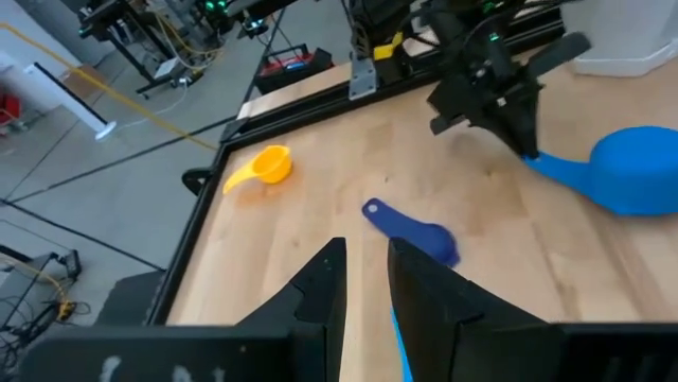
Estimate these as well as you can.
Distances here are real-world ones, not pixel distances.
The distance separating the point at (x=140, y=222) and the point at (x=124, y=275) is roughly 0.43 m.
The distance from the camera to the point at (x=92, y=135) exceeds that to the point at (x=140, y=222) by 1.76 m.
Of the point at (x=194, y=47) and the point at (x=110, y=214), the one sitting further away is the point at (x=194, y=47).
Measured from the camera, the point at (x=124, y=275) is 2.11 m away.
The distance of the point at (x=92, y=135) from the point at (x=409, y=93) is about 4.83 m.
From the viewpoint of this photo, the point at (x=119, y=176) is 3.08 m away.
